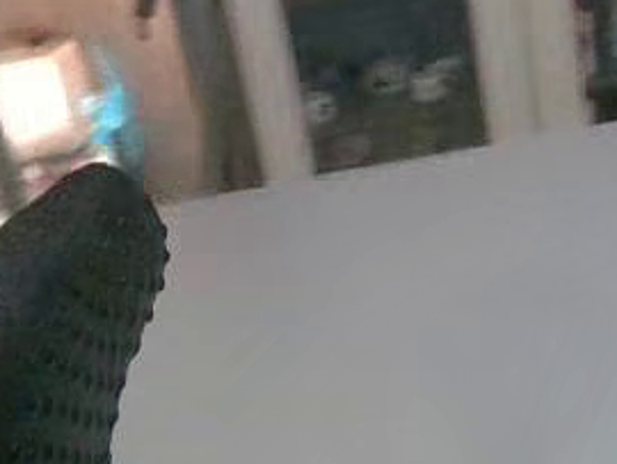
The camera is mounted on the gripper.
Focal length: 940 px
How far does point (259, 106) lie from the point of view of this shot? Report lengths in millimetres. 1056 millimetres.
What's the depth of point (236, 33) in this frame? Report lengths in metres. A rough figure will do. 1.03 metres.
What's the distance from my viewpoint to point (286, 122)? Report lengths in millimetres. 1064 millimetres.
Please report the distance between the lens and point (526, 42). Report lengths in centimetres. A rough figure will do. 105 centimetres.
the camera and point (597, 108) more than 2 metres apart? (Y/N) N.
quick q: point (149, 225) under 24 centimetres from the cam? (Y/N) Y.
